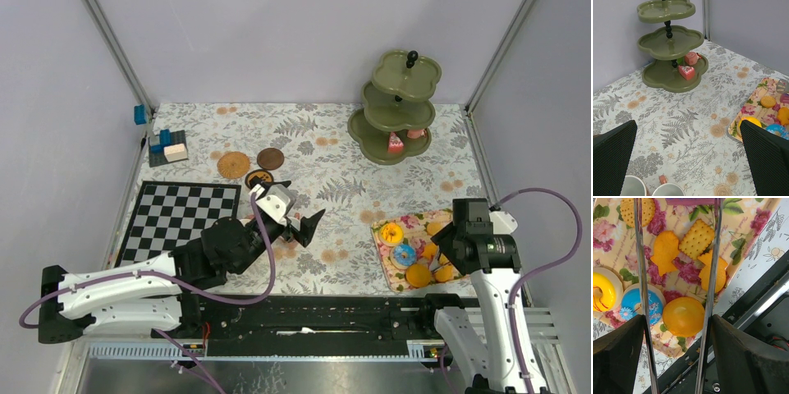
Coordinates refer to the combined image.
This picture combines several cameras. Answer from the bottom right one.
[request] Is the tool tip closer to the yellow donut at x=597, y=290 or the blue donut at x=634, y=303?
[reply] The blue donut.
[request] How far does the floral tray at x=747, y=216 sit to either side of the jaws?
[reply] Right: 9.0 cm.
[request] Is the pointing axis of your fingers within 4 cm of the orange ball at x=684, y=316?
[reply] No.
